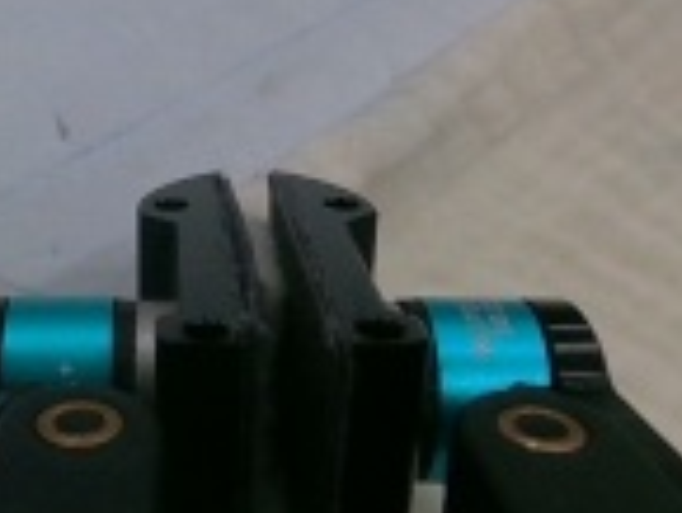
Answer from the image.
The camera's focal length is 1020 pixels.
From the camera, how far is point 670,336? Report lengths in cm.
13.7 cm
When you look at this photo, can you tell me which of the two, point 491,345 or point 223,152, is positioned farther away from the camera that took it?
point 223,152
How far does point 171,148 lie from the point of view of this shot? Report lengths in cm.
13.0 cm
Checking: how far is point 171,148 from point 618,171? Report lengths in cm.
6.3 cm
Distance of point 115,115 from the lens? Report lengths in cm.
13.0 cm
